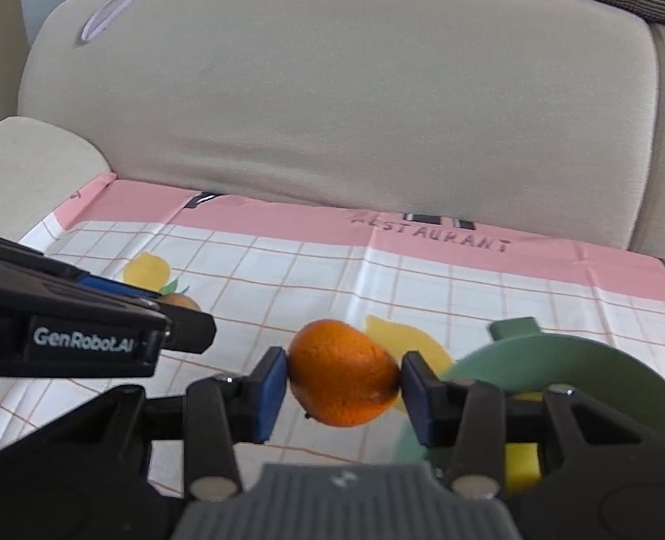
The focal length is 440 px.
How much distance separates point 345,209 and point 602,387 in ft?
1.18

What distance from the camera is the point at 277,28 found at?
19.37 inches

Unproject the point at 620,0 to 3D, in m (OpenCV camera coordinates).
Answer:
(0.379, -0.353, 0.417)

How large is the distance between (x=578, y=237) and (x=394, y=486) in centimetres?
53.5

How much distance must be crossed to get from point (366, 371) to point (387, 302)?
250mm

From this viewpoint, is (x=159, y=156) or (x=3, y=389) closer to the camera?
(x=3, y=389)

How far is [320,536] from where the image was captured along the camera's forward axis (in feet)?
0.16

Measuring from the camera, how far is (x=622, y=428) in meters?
0.07

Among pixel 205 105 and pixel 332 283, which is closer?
pixel 332 283

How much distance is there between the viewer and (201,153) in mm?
567

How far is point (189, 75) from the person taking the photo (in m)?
0.53

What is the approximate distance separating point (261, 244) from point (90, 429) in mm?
379

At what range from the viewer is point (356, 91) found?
0.50 m

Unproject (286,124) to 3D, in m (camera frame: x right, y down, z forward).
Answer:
(-0.057, -0.178, 0.527)

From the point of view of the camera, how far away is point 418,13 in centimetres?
45.6

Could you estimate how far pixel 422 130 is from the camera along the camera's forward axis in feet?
1.62

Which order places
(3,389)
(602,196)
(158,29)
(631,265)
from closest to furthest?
(3,389), (631,265), (602,196), (158,29)

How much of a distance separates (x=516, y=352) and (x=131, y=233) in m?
0.41

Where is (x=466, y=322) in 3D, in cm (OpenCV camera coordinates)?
(11.3, 4.5, 36.4)

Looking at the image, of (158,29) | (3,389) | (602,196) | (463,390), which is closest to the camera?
(463,390)

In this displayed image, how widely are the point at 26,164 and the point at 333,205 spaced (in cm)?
45.5

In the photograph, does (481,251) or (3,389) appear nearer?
(3,389)

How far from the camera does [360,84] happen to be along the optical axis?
0.49 metres
